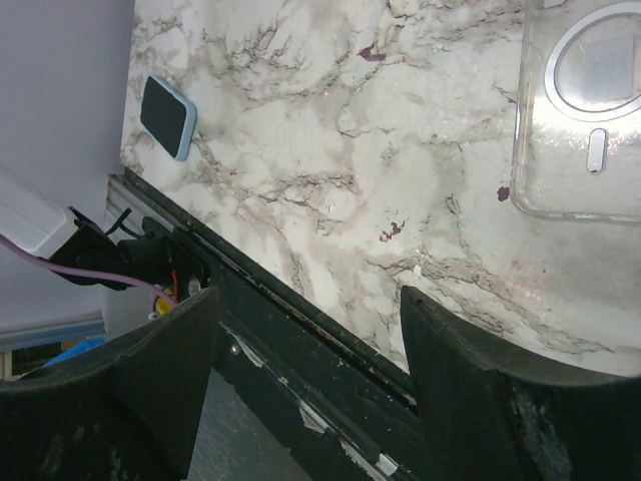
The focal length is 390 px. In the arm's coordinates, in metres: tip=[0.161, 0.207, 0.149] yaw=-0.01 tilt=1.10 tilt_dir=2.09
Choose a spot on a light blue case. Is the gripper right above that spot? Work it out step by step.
Light blue case: pixel (190, 119)
Spot straight below the gripper: (471, 273)
Offset right in the picture ≈ -0.345 m
Offset up in the picture ≈ 0.179 m
Picture right, in the arm's axes = (cos(yaw), sin(yaw)) = (cos(-0.01), sin(-0.01)) = (1.000, -0.010)
Picture up, in the arm's axes = (-sin(yaw), cos(yaw)) = (0.010, 1.000)
Move = offset right × picture right + offset up × picture up = -0.345 × (1.000, -0.010) + 0.179 × (0.010, 1.000) = (-0.343, 0.182) m
New position = tip + move = (0.161, 0.207) + (-0.343, 0.182) = (-0.182, 0.389) m
Distance to move = √((-0.343)² + 0.182²) = 0.388 m
Lined up (within 0.02 m)? 0.388 ≥ 0.02, so no
